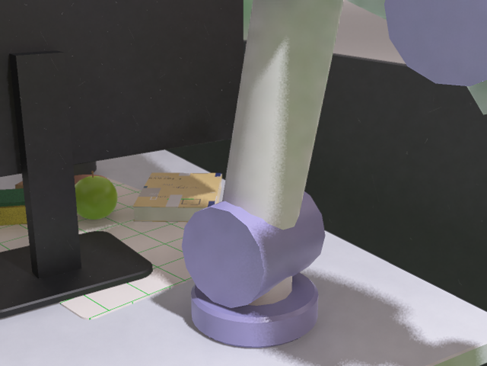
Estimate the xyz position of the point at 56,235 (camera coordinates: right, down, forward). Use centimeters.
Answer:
(-22.8, 6.5, 80.9)

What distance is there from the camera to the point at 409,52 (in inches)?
18.43

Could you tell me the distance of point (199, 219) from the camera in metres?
0.68

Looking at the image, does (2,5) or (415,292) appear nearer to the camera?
(2,5)

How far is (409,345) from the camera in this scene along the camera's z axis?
2.256 ft

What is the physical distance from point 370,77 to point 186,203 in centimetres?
37.0

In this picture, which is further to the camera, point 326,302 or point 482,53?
point 326,302

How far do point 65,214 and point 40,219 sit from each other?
0.03 meters

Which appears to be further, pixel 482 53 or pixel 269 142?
pixel 269 142

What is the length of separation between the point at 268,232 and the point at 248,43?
0.18m

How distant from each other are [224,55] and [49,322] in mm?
424

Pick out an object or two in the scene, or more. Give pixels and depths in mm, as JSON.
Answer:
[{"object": "book", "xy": [176, 196], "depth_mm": 1068}]

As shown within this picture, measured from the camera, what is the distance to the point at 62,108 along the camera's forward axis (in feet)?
2.54

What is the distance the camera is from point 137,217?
1028mm

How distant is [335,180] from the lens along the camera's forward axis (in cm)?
122.0

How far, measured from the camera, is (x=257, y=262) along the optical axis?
0.65 meters

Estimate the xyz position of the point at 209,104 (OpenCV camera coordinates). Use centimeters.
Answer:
(-4.7, -11.0, 92.3)

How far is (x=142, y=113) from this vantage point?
0.87 metres
